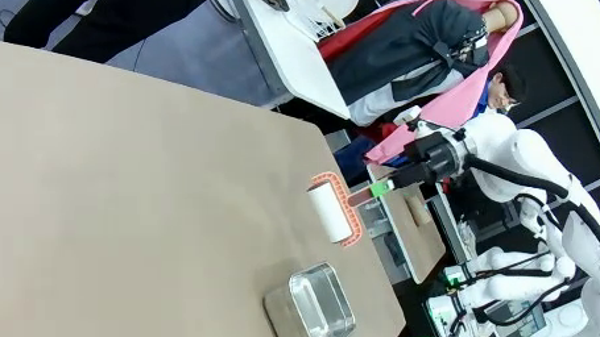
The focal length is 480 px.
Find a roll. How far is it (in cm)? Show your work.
Position in the image: (323, 198)
Edges: (318, 186), (343, 238)
Apparent span = sqrt((343 - 318)**2 + (238 - 186)**2) = 58 px
Actual span ~ 10.0 cm
Depth = focal length * actual span / apparent span = 480 * 10.0 / 58 = 82.8 cm
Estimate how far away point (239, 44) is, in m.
3.527
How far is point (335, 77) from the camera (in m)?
2.070
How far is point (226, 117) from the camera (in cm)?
83.3
